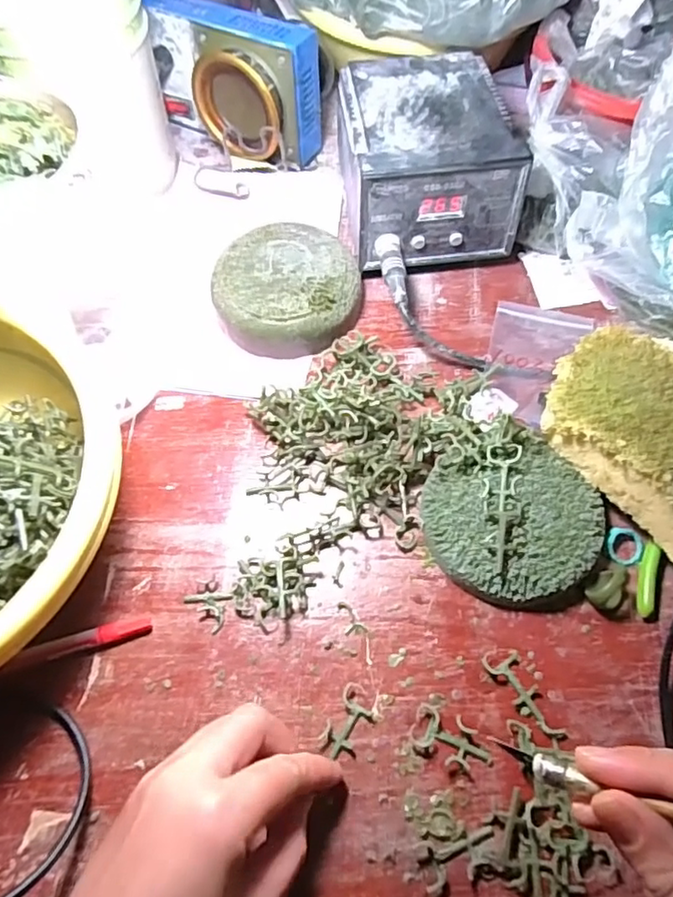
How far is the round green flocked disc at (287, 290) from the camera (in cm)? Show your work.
Edges: (211, 290), (362, 290)
Actual span: about 10.9 cm
Apparent span = 362 - 211 = 151 px
Focal length: about 580 px
Distance from the camera = focal length * actual span / apparent span = 580 * 10.9 / 151 = 41.9 cm
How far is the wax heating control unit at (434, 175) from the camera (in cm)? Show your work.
Edges: (438, 54), (437, 265)
Actual span: about 16.0 cm
Apparent span = sqrt((438 - 437)^2 + (265 - 54)^2) = 211 px
Distance from the camera = focal length * actual span / apparent span = 580 * 16.0 / 211 = 44.0 cm
